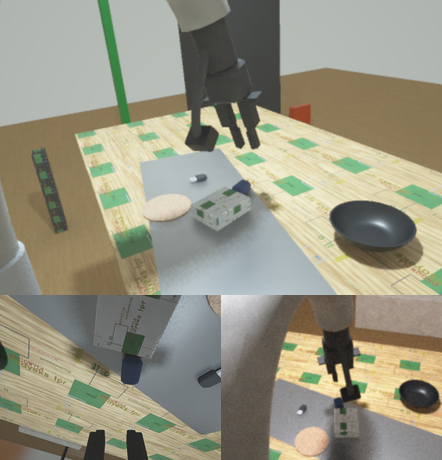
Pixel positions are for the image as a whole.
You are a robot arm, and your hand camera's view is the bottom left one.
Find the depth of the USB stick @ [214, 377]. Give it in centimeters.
About 14.9 centimeters.

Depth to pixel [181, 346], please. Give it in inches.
About 5.5 inches.

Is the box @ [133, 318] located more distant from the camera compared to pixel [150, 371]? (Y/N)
N.

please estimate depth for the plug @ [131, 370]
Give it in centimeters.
About 14.6 centimeters.

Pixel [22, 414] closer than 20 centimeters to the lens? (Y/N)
N.

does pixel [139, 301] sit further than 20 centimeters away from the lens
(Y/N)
N.

